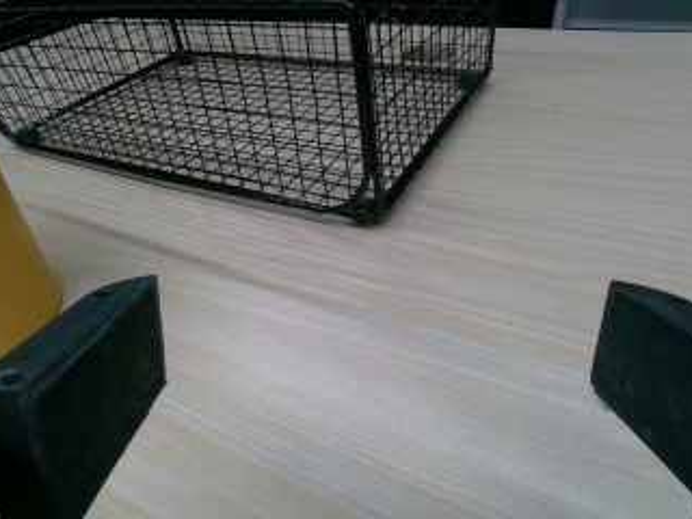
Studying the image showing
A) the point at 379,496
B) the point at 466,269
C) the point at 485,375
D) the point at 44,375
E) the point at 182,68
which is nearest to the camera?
the point at 44,375

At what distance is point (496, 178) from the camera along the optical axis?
10.39 inches

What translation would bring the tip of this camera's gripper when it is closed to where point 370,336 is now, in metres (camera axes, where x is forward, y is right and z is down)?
(0.074, 0.005, 0.024)

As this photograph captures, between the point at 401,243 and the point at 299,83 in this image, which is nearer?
the point at 401,243

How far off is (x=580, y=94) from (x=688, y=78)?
0.250ft

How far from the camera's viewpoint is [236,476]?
148 millimetres

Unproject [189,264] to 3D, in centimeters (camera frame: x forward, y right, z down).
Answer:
(23.0, -7.8, 0.3)

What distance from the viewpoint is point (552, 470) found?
0.14 m

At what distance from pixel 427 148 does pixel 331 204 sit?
2.81 inches

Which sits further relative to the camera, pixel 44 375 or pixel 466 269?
pixel 466 269

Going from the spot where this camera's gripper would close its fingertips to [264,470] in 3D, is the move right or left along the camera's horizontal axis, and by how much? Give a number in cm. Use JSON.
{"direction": "left", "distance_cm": 3.1}

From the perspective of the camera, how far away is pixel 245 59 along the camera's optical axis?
45.7 cm

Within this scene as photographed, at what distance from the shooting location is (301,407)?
0.17 metres

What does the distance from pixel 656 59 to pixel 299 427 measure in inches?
15.29

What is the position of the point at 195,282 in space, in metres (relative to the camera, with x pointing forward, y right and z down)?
(0.219, -0.071, 0.011)

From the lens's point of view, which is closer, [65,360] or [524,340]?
[65,360]

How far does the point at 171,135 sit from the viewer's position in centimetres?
33.9

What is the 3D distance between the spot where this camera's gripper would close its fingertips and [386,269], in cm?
10.3

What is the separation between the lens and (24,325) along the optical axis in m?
0.19

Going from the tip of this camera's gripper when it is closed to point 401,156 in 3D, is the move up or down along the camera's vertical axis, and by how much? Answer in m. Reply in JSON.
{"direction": "up", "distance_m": 0.066}

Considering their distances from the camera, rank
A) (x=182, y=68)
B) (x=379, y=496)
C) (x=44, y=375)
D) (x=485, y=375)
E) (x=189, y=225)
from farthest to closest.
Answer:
1. (x=182, y=68)
2. (x=189, y=225)
3. (x=485, y=375)
4. (x=379, y=496)
5. (x=44, y=375)

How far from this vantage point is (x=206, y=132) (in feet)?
1.09

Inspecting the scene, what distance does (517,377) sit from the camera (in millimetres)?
167

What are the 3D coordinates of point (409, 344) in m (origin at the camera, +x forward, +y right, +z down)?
(0.182, 0.024, 0.033)

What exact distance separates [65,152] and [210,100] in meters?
0.12

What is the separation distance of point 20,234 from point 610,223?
26.3 centimetres

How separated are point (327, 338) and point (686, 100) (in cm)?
29.4
